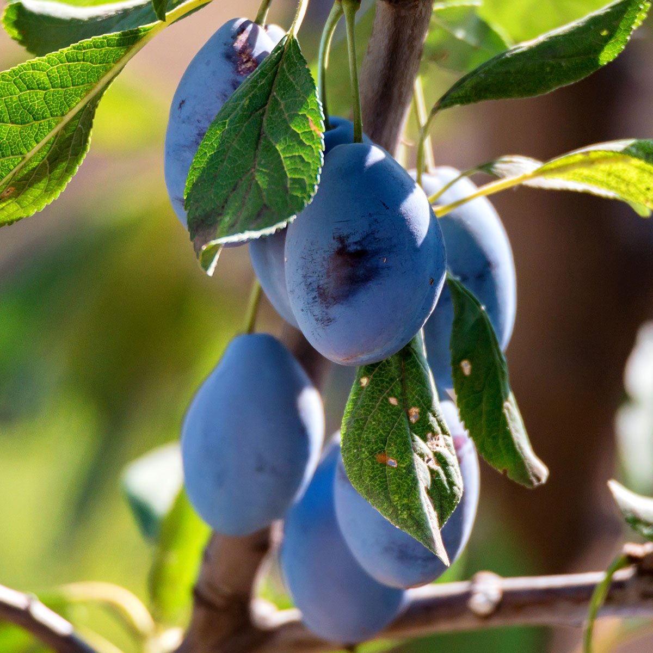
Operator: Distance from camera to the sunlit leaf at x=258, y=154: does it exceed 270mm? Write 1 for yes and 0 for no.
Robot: 0
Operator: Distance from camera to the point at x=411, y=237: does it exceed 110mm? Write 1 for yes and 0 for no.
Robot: 1
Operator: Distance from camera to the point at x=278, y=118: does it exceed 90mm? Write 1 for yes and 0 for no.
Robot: 1
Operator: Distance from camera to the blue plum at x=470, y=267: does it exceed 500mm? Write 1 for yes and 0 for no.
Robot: 0
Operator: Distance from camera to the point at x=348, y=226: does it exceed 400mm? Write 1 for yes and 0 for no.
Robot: 0
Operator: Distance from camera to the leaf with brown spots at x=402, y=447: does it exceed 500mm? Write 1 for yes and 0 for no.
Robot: 0
